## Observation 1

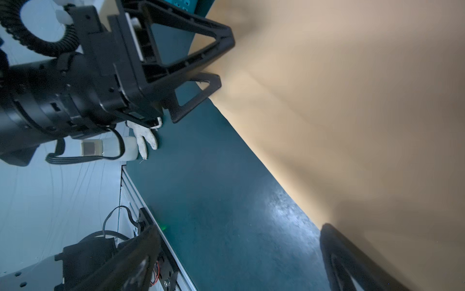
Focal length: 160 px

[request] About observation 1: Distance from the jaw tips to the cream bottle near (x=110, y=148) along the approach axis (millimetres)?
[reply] Approximately 292 mm.
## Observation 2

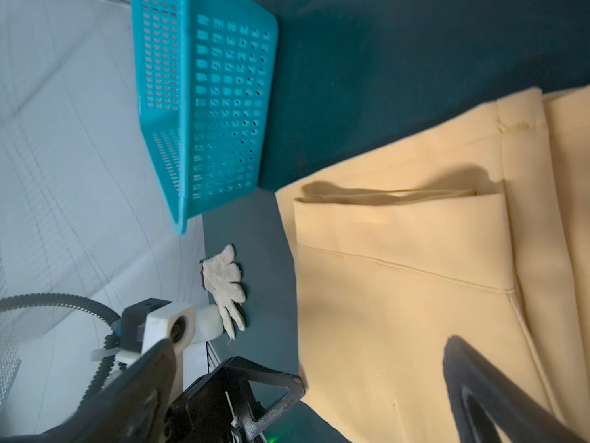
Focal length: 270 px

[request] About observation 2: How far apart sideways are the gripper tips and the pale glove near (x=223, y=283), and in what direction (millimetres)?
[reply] Around 152 mm to the left.
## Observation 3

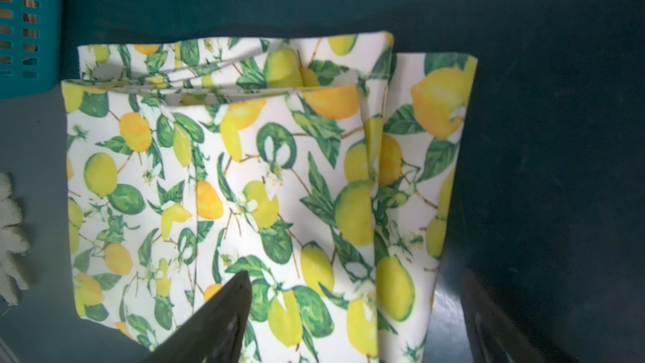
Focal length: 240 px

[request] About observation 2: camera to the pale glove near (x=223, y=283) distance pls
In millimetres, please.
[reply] It's about 505 mm away.
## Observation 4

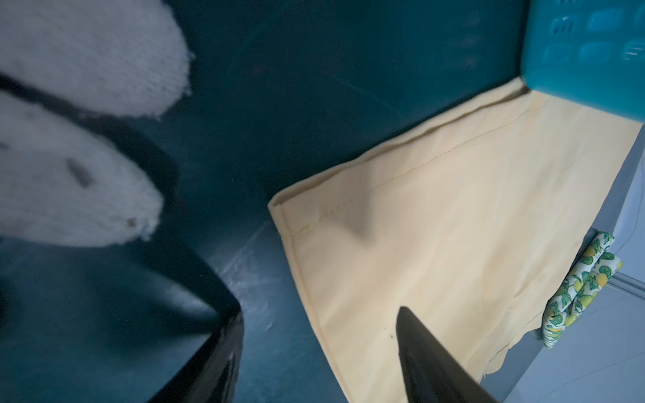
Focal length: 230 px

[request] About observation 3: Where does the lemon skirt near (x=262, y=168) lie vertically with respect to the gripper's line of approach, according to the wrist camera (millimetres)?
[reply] Move 30 mm up.
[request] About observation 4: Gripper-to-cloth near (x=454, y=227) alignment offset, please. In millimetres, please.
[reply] 88 mm to the right and 5 mm up, then it's aligned.
